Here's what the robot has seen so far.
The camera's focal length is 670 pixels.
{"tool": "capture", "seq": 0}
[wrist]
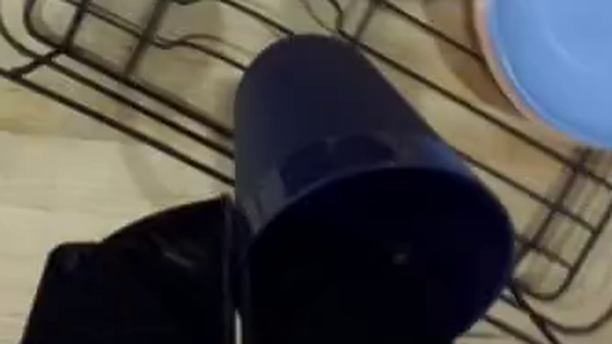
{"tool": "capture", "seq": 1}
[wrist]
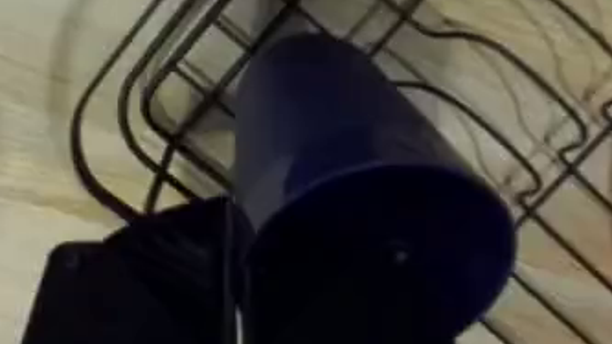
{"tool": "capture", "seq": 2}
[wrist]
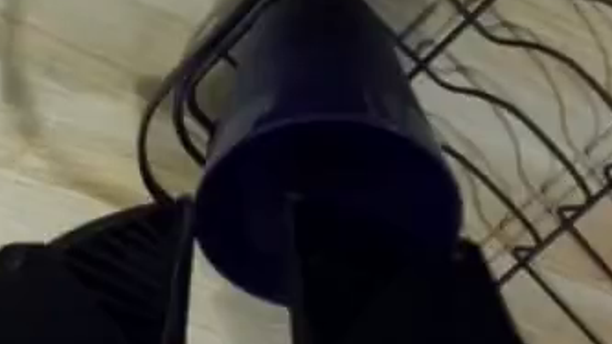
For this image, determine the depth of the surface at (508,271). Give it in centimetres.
33.6 centimetres

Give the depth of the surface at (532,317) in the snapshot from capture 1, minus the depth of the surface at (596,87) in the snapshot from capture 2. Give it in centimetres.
5.5 centimetres

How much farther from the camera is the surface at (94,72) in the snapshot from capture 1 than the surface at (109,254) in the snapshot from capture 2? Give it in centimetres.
14.9 centimetres

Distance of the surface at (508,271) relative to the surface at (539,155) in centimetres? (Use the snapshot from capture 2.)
5.8 centimetres

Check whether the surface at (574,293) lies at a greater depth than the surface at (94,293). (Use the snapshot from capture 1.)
yes

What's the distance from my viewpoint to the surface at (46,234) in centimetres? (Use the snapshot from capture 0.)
39.9 centimetres

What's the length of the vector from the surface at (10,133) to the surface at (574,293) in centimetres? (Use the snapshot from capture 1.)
29.6 centimetres

